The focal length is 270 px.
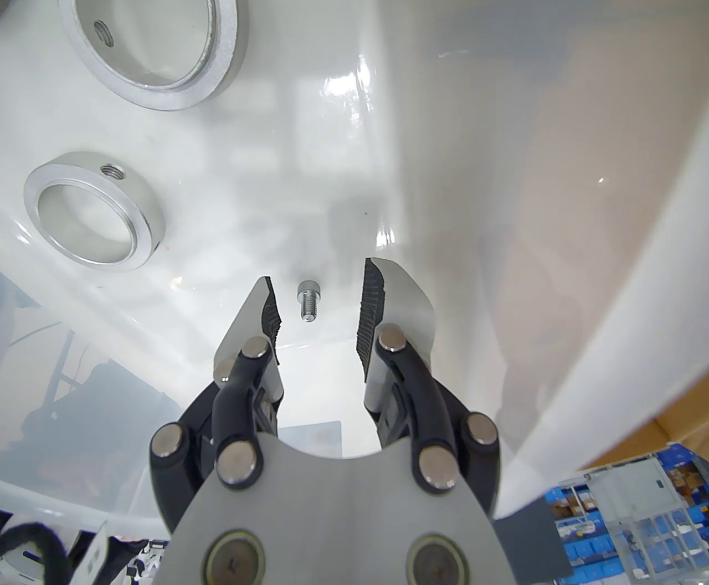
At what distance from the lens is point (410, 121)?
0.305 ft

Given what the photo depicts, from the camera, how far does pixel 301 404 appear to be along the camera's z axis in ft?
0.82

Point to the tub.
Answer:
[636,249]

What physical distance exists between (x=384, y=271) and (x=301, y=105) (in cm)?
6.7

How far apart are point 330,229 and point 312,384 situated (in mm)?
151

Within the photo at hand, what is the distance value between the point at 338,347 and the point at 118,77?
0.554 ft

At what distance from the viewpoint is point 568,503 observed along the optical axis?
4.41 m

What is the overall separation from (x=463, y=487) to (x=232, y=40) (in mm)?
127

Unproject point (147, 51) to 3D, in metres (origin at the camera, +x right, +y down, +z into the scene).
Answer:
(-0.062, -0.074, 0.079)

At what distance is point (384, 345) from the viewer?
0.08 metres

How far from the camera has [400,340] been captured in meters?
0.08

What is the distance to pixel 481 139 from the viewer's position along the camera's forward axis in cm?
9.7

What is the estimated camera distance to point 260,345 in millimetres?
86

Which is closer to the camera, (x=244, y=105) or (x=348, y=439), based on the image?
(x=244, y=105)

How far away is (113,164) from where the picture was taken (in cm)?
10.3

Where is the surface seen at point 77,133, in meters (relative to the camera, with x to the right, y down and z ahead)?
(-0.100, -0.057, 0.094)

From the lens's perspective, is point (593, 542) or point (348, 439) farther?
point (593, 542)
